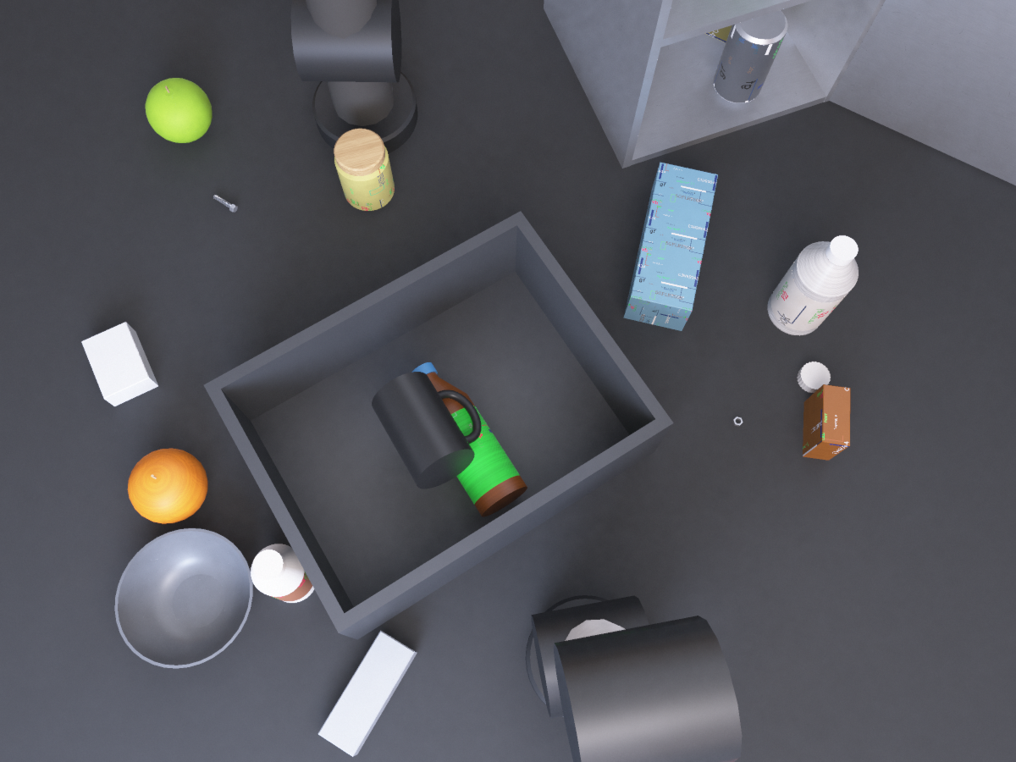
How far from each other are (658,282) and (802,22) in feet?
1.50

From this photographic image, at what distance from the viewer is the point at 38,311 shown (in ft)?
3.52

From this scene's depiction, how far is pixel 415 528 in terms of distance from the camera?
0.99 meters

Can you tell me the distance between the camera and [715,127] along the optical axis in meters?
1.16

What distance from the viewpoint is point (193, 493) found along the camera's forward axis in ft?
3.10

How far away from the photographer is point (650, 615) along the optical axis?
960 millimetres

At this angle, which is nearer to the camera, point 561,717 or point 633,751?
point 633,751

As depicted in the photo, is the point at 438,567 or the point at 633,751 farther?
the point at 438,567

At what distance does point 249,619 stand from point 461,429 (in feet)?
1.03

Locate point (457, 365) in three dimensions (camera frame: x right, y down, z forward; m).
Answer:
(-0.061, -0.019, 1.054)

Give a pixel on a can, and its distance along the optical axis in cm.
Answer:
[749, 57], 108.6 cm

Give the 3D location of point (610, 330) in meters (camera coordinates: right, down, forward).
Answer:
(0.127, -0.063, 1.074)

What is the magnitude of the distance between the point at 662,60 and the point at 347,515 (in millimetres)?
748

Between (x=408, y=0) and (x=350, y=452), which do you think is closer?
(x=350, y=452)

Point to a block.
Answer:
(367, 693)

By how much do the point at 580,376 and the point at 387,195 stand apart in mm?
342

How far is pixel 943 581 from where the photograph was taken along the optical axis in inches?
38.43

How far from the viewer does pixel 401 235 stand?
1115mm

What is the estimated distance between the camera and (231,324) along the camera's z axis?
42.19 inches
